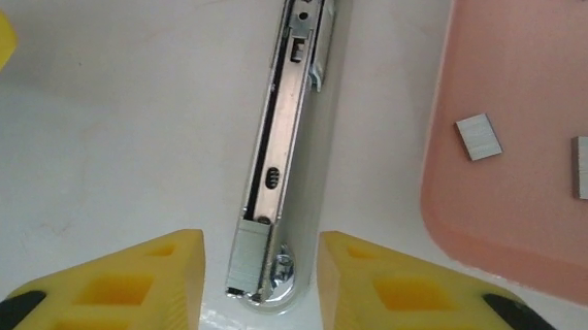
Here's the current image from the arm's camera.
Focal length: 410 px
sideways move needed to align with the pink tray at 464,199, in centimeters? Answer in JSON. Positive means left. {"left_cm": -8.5}
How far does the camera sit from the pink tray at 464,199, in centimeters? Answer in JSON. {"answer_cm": 16.7}
